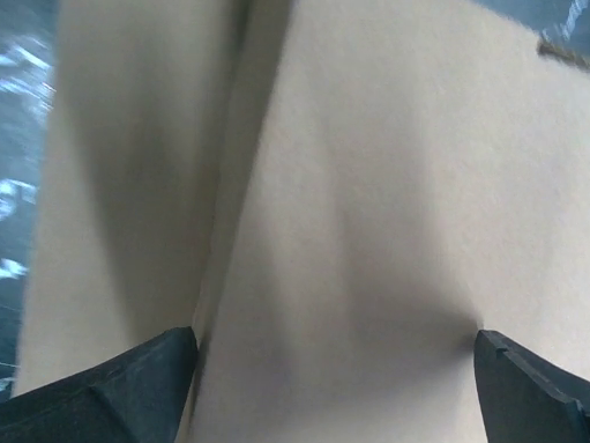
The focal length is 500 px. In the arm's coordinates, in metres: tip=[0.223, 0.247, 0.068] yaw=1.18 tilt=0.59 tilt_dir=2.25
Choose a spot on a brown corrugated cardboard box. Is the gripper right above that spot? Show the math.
Brown corrugated cardboard box: pixel (351, 185)
Spot straight below the gripper: (331, 339)
Gap right in the picture: about 0.002 m
Gap up in the picture: about 0.047 m
Picture right, in the arm's axes = (cos(yaw), sin(yaw)) = (cos(1.18), sin(1.18)) = (0.381, 0.925)
Picture up, in the arm's axes = (-sin(yaw), cos(yaw)) = (-0.925, 0.381)
Move = gap right * picture right + gap up * picture up = 0.002 * (0.381, 0.925) + 0.047 * (-0.925, 0.381) = (-0.043, 0.020) m
New position = tip + move = (0.223, 0.247) + (-0.043, 0.020) = (0.180, 0.267) m
Distance to move = sqrt((-0.043)^2 + 0.020^2) = 0.047 m
Lined up (within 0.02 m)? 0.047 >= 0.02, so no
